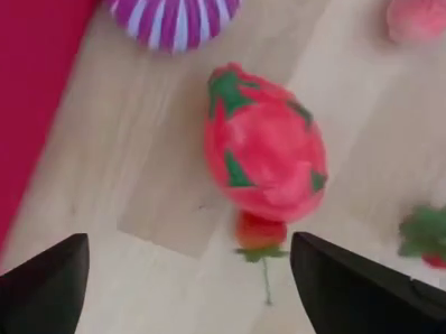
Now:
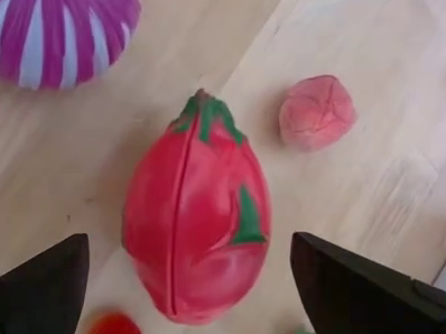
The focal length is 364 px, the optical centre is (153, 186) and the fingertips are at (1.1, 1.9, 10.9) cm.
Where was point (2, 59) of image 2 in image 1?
[162, 38]
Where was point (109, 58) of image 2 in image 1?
[230, 17]
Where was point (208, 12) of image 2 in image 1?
out of view
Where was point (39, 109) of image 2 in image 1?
[186, 59]
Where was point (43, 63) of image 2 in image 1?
[187, 34]
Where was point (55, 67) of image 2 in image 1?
[195, 34]
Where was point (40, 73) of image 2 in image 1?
[186, 40]
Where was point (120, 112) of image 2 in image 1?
[242, 49]
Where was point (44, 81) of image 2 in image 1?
[189, 44]
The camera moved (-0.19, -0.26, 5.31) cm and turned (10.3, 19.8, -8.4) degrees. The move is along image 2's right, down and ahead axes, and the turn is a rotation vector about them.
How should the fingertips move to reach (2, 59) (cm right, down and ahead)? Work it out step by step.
Match in image 1: (162, 38)
Lens distortion: small
With the camera's turn undone = (162, 38) rotated by (-10.3, -19.8, 8.4) degrees = (52, 99)
Parallax in x = 52 − 2 = 50 px
Pixels from centre = 52 − 153 = -101 px
Depth = (focal length × move right − pixels from centre × move ahead) ÷ parallax = (364 × (-0.19) − (-101) × 5.31) ÷ 50 = (-69.16 − (-536.31)) ÷ 50 = 467.15 ÷ 50 = 9.3 cm
Right of the camera = (x − centre x) × depth ÷ focal length = (2 − 153) × 9.3 ÷ 364 = -3.9 cm
Down from the camera = (y − centre y) × depth ÷ focal length = (59 − 186) × 9.3 ÷ 364 = -3.2 cm
From the fingertips = (right, down, depth) − fingertips = (-3.9, -3.2, 9.3) − (1.1, 1.9, 10.9) = (-5.0, -5.1, -1.6) cm
Would the fingertips close on that exact spot? no
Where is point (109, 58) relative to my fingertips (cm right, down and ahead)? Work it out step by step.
Match in image 1: (230, 17)
Lens distortion: small
With the camera's turn undone = (230, 17) rotated by (-10.3, -19.8, 8.4) degrees = (120, 97)
Parallax in y = 97 − 58 = 39 px
Pixels from centre = 97 − 186 = -89 px
Depth = (focal length × move down − pixels from centre × move ahead) ÷ parallax = (364 × (-0.26) − (-89) × 5.31) ÷ 39 = (-94.64 − (-472.59)) ÷ 39 = 377.95 ÷ 39 = 9.7 cm
Right of the camera = (x − centre x) × depth ÷ focal length = (109 − 153) × 9.7 ÷ 364 = -1.2 cm
Down from the camera = (y − centre y) × depth ÷ focal length = (58 − 186) × 9.7 ÷ 364 = -3.4 cm
From the fingertips = (right, down, depth) − fingertips = (-1.2, -3.4, 9.7) − (1.1, 1.9, 10.9) = (-2.3, -5.3, -1.2) cm
Would the fingertips close on that exact spot? no
